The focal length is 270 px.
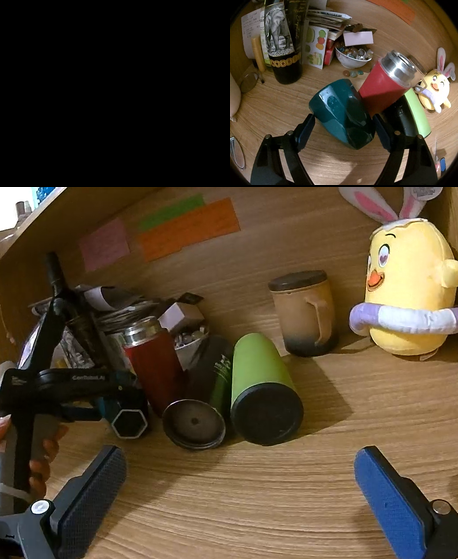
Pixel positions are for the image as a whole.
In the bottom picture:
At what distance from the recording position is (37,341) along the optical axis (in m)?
0.229

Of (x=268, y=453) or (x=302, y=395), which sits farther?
(x=302, y=395)

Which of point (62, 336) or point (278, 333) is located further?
point (278, 333)

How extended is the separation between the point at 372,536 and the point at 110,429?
365mm

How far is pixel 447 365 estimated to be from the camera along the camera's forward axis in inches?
10.22

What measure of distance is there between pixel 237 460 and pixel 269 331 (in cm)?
30.2

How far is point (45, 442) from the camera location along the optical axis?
8.60 inches

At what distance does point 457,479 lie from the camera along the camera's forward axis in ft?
0.451

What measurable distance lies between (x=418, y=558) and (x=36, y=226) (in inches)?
21.54

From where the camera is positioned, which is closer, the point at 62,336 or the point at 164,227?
the point at 62,336

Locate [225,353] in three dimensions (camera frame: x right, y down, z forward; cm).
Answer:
(-0.6, -2.7, 37.4)

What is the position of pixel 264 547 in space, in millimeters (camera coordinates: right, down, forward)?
(23, 119, 157)

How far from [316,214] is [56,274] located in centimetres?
45.0

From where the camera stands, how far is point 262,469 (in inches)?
8.98

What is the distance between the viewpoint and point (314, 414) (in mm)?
276

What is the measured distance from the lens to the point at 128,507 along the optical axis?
22.3 cm

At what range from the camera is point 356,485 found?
17.9 centimetres
